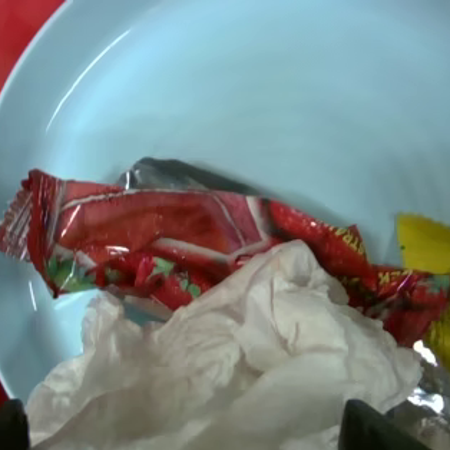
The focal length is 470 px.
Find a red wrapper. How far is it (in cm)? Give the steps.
Pixel: (151, 242)
Endpoints: (2, 223), (446, 286)
Apparent size = √((446 − 2)² + (286 − 223)²) = 448 px
True size ≈ 12.1 cm
Distance from the camera = focal length × true size ÷ apparent size = 470 × 12.1 ÷ 448 = 12.7 cm
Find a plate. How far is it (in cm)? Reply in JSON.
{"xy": [383, 108], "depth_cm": 14.4}
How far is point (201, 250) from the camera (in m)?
0.121
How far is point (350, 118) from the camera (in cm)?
14.5
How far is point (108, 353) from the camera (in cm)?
10.7
